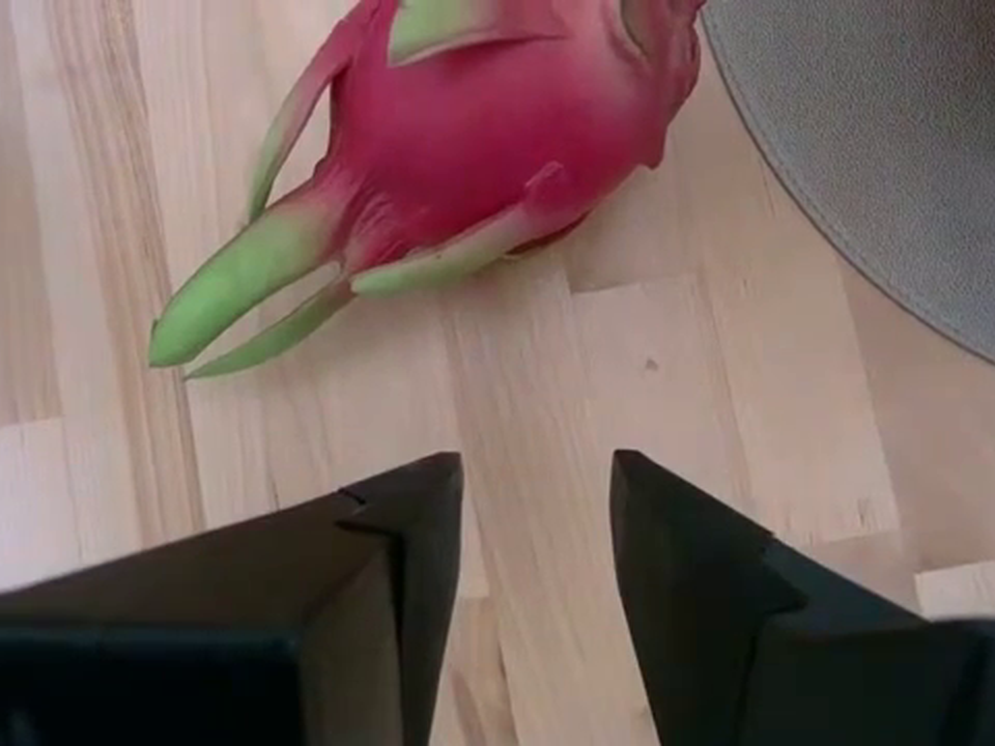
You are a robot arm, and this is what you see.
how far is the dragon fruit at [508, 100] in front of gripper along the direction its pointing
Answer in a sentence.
The forward offset of the dragon fruit at [508, 100] from the gripper's fingertips along the approach axis is 7.2 centimetres.
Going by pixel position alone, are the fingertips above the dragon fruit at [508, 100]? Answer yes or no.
No.
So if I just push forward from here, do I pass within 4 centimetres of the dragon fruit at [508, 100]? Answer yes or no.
no
